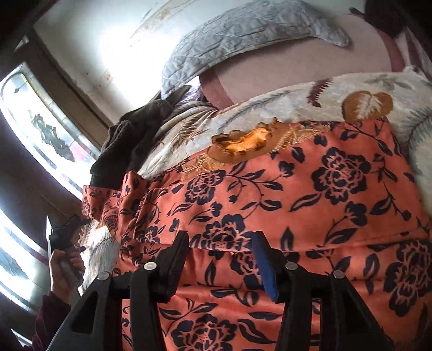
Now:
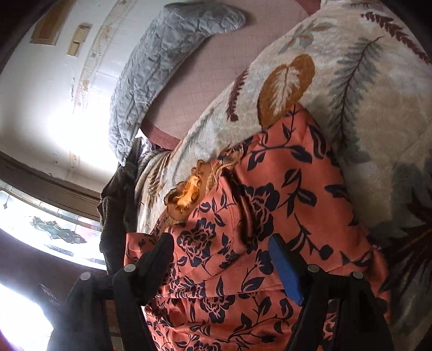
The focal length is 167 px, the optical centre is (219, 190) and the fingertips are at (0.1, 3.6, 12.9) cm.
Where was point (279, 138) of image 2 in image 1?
[371, 130]
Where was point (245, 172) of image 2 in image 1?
[337, 139]
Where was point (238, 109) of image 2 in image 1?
[321, 100]
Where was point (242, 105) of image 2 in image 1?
[325, 99]
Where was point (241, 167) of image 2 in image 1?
[333, 135]
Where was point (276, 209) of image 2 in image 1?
[369, 174]
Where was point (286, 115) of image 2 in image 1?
[378, 119]
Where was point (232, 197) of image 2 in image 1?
[317, 154]
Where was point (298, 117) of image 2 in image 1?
[386, 125]
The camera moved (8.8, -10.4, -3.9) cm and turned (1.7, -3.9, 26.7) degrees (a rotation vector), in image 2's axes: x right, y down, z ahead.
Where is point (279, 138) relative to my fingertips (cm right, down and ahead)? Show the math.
In image 1: (371, 130)
Lens distortion: too large to triangulate
Estimated depth ≈ 17.0 cm
Right of the camera ≈ 6.8 cm
Down from the camera ≈ -5.8 cm
Offset = (right, down, depth) - fingertips = (6.8, -5.8, 17.0) - (0.1, 3.6, 12.9) = (6.7, -9.4, 4.1) cm
Between the fingers? no
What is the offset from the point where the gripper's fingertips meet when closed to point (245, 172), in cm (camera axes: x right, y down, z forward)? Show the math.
In image 1: (337, 139)
Lens distortion: too large to triangulate
Estimated depth ≈ 20.2 cm
Right of the camera = (x - centre x) * depth / focal length = (245 - 219) * 20.2 / 167 = 3.1 cm
Down from the camera = (y - centre y) * depth / focal length = (172 - 190) * 20.2 / 167 = -2.2 cm
Offset = (right, down, depth) - fingertips = (3.1, -2.2, 20.2) - (0.1, 3.6, 12.9) = (3.0, -5.8, 7.3) cm
Between the fingers? no
